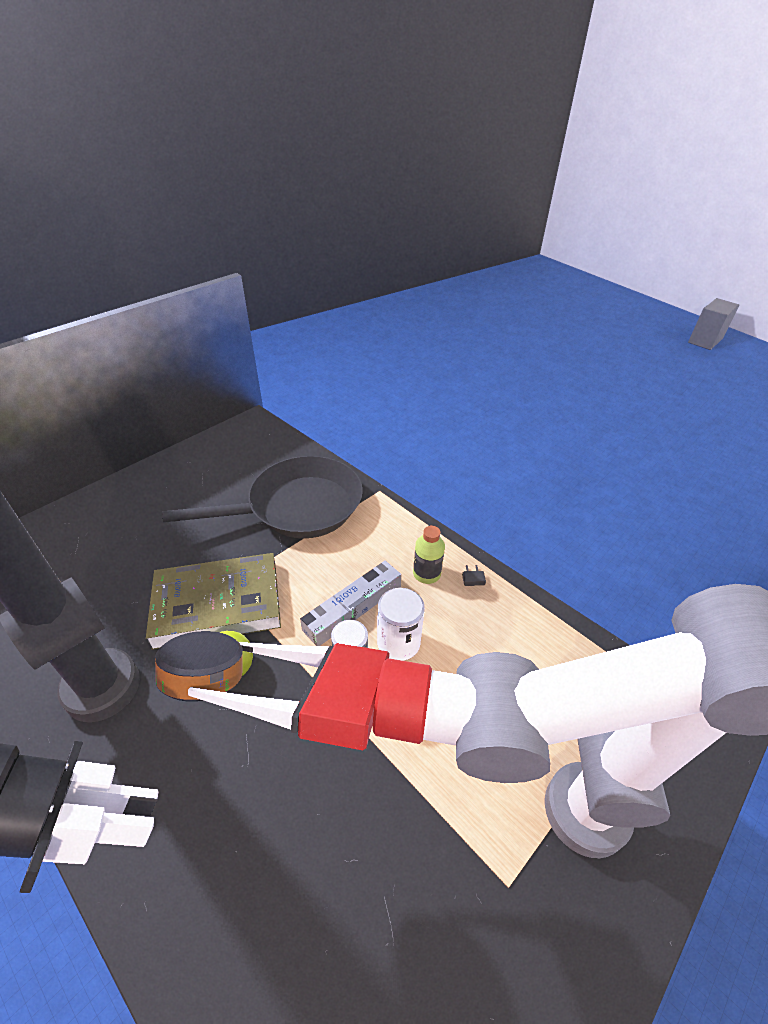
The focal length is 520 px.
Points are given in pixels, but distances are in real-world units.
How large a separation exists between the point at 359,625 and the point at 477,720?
32.2 cm

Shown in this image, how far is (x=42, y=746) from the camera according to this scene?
76.5cm

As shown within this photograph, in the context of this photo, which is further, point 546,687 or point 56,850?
point 546,687

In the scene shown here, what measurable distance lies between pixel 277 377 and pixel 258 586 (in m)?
2.111

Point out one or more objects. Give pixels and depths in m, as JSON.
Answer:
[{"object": "book", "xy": [214, 598], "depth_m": 0.914}, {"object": "can", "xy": [198, 664], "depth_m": 0.509}]

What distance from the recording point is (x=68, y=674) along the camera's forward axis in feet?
2.407

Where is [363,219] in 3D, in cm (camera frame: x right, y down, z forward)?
(-12.7, -181.1, 322.9)

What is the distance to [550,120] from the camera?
3.618 meters

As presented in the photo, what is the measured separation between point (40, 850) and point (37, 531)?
926 mm

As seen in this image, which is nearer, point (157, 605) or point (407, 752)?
point (407, 752)

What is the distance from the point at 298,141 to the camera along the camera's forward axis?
9.040 feet

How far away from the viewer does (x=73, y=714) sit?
2.538 ft

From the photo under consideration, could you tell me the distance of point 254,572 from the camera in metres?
0.958

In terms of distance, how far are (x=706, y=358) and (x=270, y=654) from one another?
3.391 metres

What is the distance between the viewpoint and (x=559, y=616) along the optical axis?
0.946 metres

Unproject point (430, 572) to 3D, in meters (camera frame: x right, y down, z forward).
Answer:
(0.086, 0.112, 0.966)

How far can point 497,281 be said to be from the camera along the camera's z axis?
12.733ft

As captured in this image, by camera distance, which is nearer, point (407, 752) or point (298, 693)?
point (407, 752)
